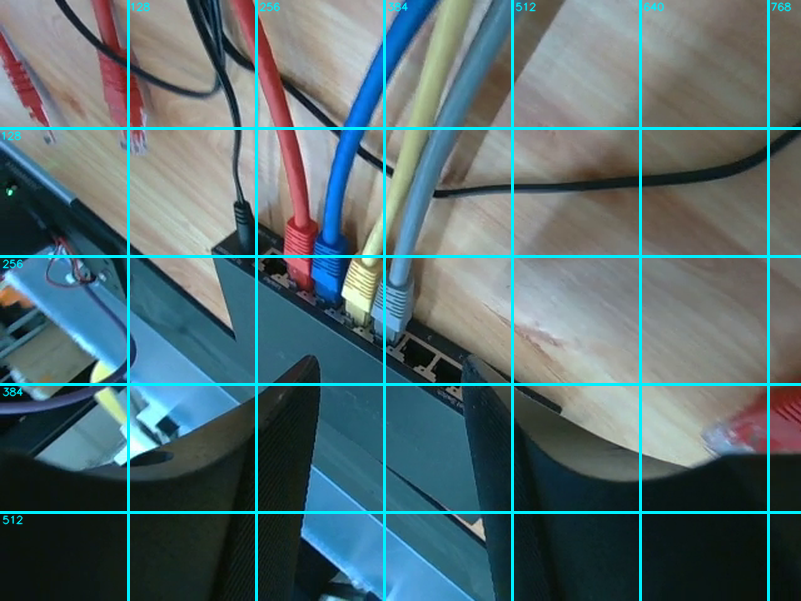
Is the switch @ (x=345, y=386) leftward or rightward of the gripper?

left

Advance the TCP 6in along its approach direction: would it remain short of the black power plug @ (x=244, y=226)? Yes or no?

No.

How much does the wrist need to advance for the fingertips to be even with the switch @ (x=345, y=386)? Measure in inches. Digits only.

1.3

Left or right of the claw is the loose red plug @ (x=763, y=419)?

right

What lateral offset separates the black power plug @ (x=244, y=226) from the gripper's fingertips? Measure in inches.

left by 2.4

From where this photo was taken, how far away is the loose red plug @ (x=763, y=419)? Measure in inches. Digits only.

4.9

